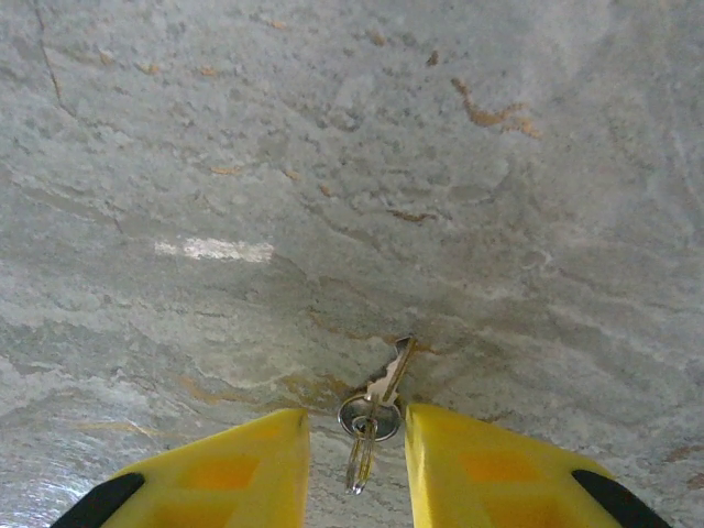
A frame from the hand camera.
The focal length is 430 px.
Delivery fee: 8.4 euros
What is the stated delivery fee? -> 8.4 euros
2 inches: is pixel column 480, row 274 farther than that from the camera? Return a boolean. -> true
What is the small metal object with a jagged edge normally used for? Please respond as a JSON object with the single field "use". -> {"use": "opening and closing locks"}
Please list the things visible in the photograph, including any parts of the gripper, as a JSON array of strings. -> ["key", "metal ring", "yellow gripper fingers", "grey stone-like surface"]
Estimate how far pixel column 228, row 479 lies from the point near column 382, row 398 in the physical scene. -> ~1.4 inches
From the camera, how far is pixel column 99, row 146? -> ~3.2 inches
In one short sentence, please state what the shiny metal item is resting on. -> The shiny metal item is resting on a grey, stone-like surface.
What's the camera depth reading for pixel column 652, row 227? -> ~2.9 inches
